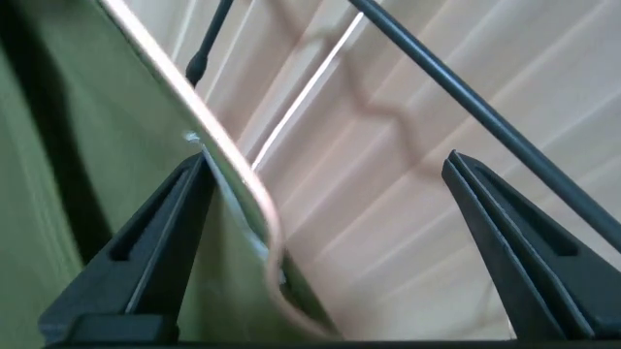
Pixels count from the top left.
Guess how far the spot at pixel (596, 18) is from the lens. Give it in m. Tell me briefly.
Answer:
0.428 m or so.
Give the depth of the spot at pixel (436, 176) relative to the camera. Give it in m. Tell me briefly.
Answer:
About 0.645 m from the camera.
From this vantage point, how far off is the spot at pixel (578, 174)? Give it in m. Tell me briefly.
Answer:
Maybe 0.523 m.
